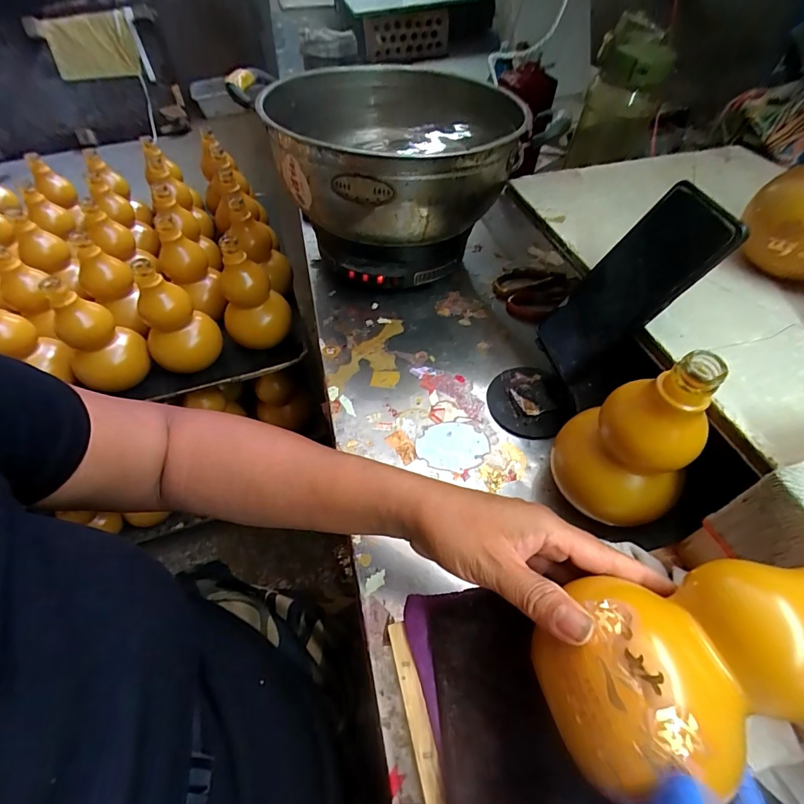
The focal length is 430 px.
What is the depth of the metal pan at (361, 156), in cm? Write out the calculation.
Edge pixels: (235, 102), (523, 102)
Actual size across the line of sight ≈ 35.2 cm
Apparent size = 523 − 235 = 288 px
Depth = focal length × actual size ÷ apparent size = 430 × 35.2 ÷ 288 = 52.6 cm
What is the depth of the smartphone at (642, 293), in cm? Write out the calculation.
Edge pixels: (545, 354), (719, 205)
Actual size across the line of sight ≈ 19.0 cm
Apparent size = √((719 − 545)² + (354 − 205)²) = 229 px
Depth = focal length × actual size ÷ apparent size = 430 × 19.0 ÷ 229 = 35.7 cm
